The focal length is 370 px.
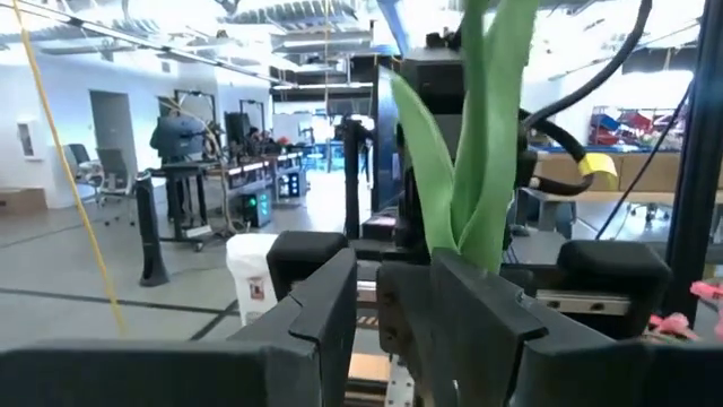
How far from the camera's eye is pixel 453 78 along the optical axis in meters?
0.210

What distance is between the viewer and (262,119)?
5.371 meters

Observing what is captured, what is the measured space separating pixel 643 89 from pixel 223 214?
5.074 meters

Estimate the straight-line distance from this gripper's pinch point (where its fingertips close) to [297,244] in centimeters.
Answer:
8.7

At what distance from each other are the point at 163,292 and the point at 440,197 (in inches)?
145.49

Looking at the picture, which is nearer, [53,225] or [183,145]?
[183,145]

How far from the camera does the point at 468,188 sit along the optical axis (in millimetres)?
107

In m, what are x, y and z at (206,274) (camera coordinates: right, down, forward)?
(-1.571, 0.663, 3.618)

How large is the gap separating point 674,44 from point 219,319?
5.258 meters

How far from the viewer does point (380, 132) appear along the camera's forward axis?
112.3 cm

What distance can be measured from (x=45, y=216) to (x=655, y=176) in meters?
7.030

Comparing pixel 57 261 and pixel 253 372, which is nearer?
pixel 253 372

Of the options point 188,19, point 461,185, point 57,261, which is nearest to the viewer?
point 461,185

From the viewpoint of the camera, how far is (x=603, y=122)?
3.849 meters

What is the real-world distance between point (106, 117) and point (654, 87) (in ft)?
22.559

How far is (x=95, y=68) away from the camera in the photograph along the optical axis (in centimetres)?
506.7

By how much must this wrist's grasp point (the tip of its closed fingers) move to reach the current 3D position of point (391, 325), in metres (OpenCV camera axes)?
(0.003, 0.037, 0.065)

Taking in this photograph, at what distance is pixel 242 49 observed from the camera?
5.414m

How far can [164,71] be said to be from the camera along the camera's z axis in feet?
18.090

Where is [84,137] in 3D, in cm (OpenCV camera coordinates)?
(-394.3, -98.4, 509.1)

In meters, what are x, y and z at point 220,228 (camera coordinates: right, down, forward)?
(-1.780, 0.268, 4.528)

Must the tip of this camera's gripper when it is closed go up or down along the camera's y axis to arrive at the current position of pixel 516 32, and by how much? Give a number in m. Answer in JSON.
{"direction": "up", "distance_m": 0.063}

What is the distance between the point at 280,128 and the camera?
5.381 metres

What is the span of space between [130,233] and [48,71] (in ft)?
7.796

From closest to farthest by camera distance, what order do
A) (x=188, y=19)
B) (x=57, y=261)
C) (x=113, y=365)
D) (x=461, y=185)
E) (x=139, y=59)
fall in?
1. (x=113, y=365)
2. (x=461, y=185)
3. (x=57, y=261)
4. (x=188, y=19)
5. (x=139, y=59)

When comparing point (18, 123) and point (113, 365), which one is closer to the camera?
point (113, 365)

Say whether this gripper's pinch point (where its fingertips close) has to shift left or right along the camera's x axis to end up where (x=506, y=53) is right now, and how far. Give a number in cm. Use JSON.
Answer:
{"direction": "right", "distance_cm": 2.7}
